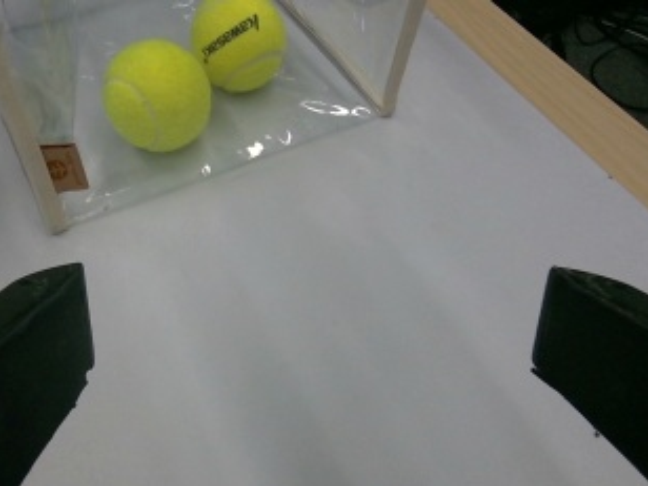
> Could you tell me whether the tennis ball located at x=156, y=89 would fit into a gap 12cm wide?
yes
> how far away is the tennis ball located at x=156, y=89 from the camera in this shot
No need to be exact.
26cm
